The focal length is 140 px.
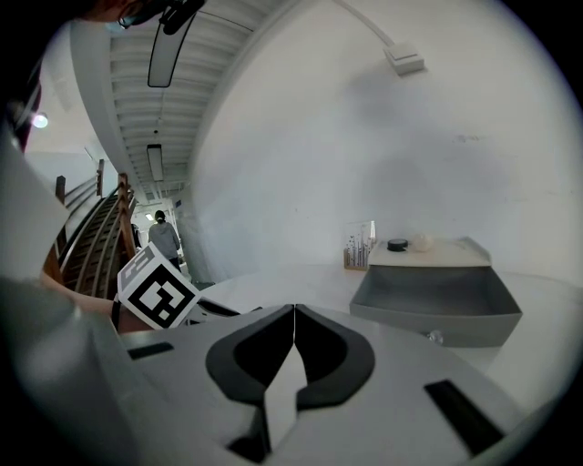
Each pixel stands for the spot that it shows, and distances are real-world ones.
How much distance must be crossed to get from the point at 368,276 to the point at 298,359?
18.5cm

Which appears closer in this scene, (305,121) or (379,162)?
(379,162)

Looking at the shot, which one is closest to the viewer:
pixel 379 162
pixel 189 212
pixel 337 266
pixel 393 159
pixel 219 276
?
pixel 393 159

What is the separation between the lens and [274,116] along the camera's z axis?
50.4cm

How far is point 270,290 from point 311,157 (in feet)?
1.51

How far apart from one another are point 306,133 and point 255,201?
0.43 m

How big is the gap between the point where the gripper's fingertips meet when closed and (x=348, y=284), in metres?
0.27

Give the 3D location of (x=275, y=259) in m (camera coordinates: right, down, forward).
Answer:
(-0.093, 0.125, 0.708)

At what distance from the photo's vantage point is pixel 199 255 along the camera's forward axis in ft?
7.18

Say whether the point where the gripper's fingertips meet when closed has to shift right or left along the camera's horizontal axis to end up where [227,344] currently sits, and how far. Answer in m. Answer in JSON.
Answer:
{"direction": "left", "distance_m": 0.024}

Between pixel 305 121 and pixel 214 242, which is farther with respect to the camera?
pixel 214 242

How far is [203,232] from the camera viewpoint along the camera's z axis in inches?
68.52

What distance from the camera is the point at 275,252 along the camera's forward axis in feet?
2.28

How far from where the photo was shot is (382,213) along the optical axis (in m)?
0.34

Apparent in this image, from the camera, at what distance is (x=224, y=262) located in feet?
4.39

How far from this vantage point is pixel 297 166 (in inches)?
19.39

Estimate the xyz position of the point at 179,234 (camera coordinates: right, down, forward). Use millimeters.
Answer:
(-2256, -34, 2284)

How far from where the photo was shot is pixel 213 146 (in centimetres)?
103.9

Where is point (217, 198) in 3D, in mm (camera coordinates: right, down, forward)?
(-692, -339, 1136)

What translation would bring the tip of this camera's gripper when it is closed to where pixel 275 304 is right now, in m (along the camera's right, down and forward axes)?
(-0.035, 0.109, 0.198)

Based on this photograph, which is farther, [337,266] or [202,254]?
[202,254]

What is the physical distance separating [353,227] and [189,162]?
2.78 meters

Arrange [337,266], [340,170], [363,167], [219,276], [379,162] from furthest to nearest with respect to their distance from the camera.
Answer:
1. [219,276]
2. [337,266]
3. [340,170]
4. [363,167]
5. [379,162]

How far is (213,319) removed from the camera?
5.89 inches

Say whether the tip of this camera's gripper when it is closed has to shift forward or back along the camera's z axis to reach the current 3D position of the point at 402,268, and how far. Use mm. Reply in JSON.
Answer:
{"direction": "forward", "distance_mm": 112}

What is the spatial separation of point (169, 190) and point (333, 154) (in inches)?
148.05

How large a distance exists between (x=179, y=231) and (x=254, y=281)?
2.79m
